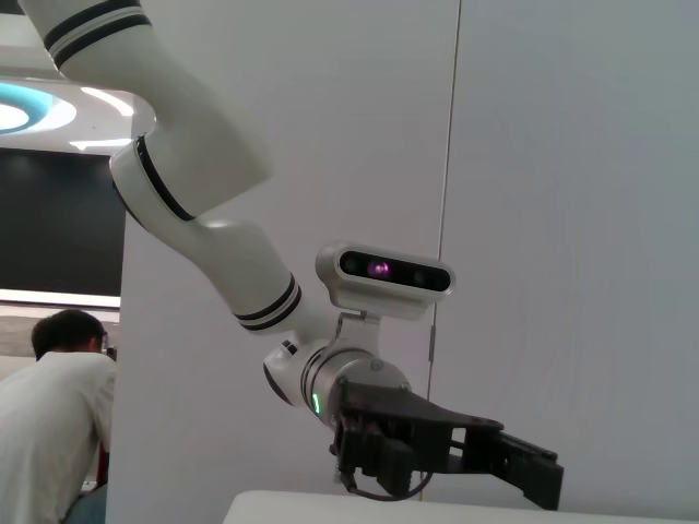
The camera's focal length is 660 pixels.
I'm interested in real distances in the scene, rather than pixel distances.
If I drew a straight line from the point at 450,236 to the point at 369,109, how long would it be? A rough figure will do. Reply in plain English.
Approximately 17 cm.
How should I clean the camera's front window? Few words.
Gently, with a soft lint-free cloth
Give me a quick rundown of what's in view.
A white robot arm with dark stripes reaches down from the upper left, with a camera mounted near its wrist and a black gripper on the end. Behind it is a plain pale wall or panel, and a white surface shows at the bottom edge. At the left, a dark-haired person in a light top faces away, below a large dark screen or panel.
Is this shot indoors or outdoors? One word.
Indoors
